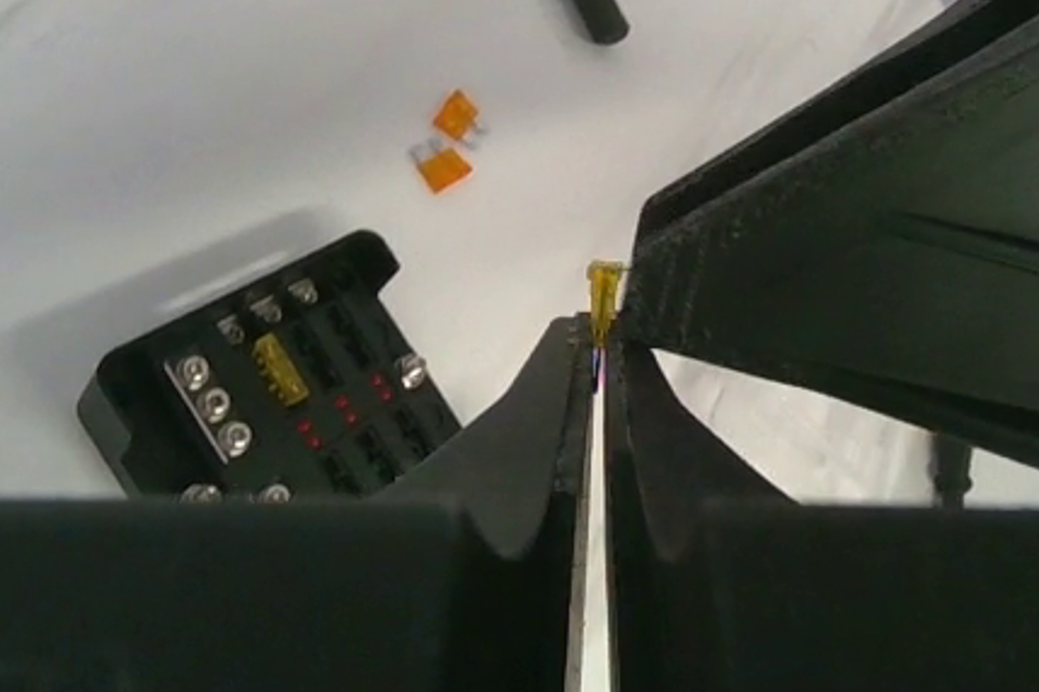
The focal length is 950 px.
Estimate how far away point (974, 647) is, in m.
0.030
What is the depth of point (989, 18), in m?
0.151
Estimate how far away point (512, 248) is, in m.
0.349
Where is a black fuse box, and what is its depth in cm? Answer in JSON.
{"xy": [284, 393], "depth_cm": 24.8}
